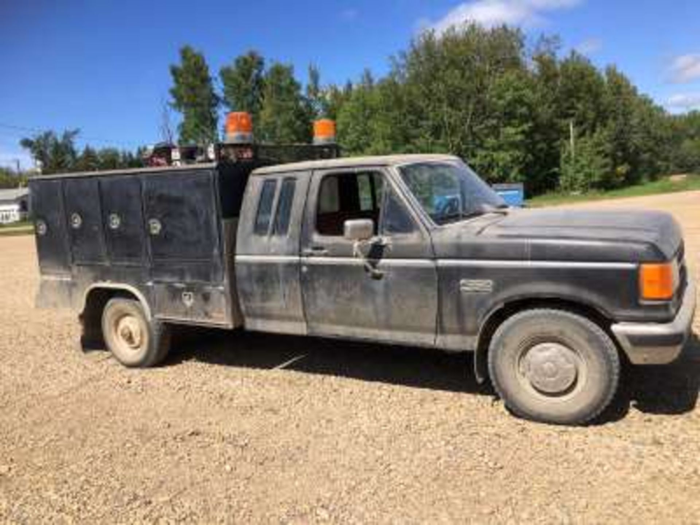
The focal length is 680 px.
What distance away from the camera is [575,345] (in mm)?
4688

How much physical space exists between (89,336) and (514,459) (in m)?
5.17

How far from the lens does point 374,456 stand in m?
4.54

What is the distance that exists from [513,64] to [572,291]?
151ft

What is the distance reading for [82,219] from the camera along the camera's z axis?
23.3 ft

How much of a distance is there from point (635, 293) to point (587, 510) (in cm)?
147

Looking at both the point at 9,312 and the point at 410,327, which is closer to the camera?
the point at 410,327

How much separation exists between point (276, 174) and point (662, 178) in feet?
203

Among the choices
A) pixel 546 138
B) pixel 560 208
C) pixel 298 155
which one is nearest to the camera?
pixel 560 208

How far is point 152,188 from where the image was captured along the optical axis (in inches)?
256

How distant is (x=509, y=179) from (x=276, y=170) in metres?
40.2

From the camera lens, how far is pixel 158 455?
4859mm

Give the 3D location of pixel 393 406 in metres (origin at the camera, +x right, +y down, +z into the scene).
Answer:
(0.35, 1.15, 5.44)

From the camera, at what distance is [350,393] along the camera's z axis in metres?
5.83

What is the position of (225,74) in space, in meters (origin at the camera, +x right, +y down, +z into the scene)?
(-12.64, -19.12, 69.31)

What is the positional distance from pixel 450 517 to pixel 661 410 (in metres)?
2.08

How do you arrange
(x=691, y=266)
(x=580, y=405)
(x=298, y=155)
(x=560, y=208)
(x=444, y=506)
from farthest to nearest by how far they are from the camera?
(x=691, y=266) → (x=298, y=155) → (x=560, y=208) → (x=580, y=405) → (x=444, y=506)

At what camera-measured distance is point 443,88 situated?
43.1 metres

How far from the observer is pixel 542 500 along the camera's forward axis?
381 cm

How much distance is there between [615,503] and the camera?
373cm

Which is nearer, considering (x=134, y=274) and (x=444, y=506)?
(x=444, y=506)

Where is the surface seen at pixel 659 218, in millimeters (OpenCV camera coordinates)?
(2387, -341, 5262)

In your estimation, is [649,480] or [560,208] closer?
[649,480]
